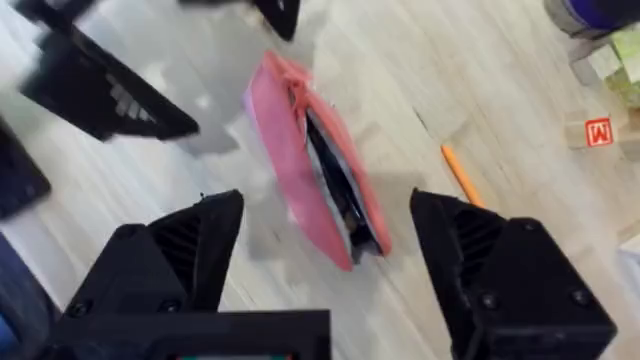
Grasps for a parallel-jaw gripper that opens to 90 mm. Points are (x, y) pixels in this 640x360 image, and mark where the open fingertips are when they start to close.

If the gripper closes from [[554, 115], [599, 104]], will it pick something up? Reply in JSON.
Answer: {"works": false, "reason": "slips"}

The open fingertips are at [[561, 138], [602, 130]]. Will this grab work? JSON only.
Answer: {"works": true}

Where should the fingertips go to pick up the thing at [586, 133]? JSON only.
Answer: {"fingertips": [[569, 114], [580, 158]]}

